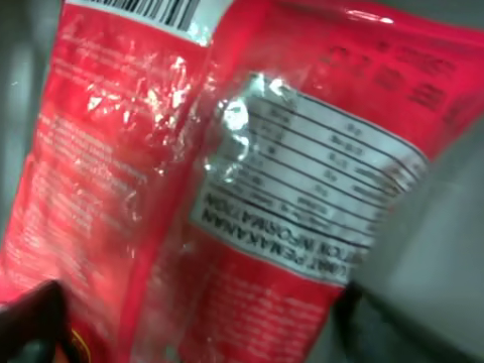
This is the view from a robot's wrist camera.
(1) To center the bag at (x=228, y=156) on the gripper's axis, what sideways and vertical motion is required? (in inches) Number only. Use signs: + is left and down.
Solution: -0.2, -1.9
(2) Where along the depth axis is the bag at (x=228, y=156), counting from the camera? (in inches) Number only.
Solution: 2.5
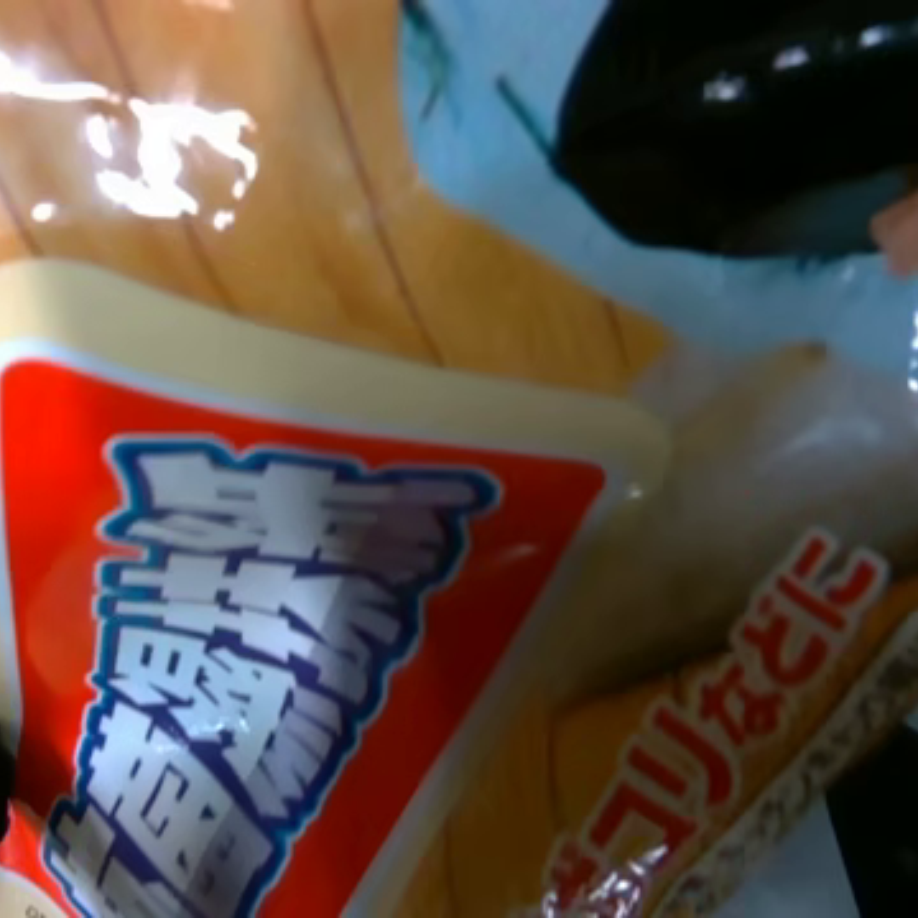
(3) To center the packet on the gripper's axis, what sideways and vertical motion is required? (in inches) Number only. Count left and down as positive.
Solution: 0.0, -1.7
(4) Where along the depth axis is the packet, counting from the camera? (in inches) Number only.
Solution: 3.0
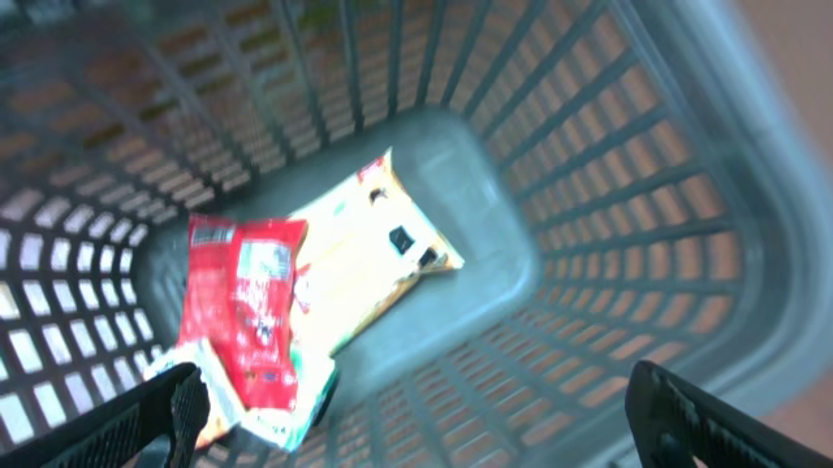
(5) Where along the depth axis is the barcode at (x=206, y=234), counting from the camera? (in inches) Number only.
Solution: 14.6
